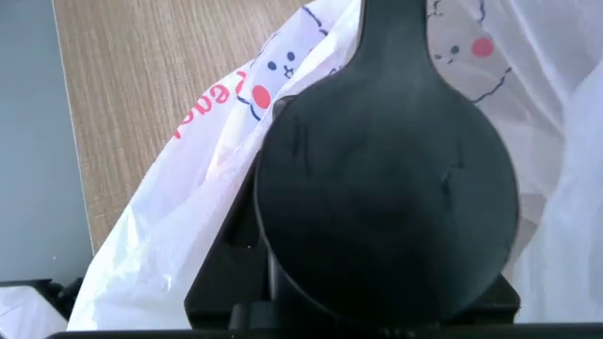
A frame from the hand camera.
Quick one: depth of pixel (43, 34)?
Its depth is about 94.0cm.

